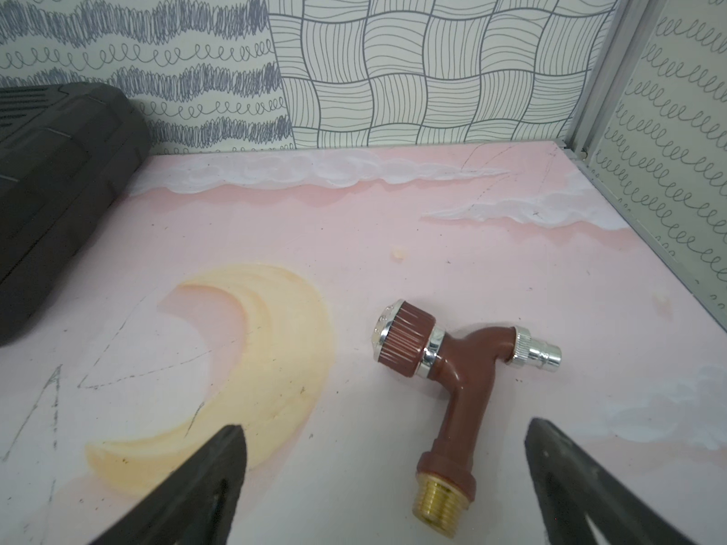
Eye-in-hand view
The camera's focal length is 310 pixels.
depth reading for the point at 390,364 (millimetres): 176
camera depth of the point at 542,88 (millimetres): 376
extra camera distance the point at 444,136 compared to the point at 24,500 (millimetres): 252
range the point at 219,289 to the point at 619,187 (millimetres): 472
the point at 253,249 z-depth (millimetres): 274
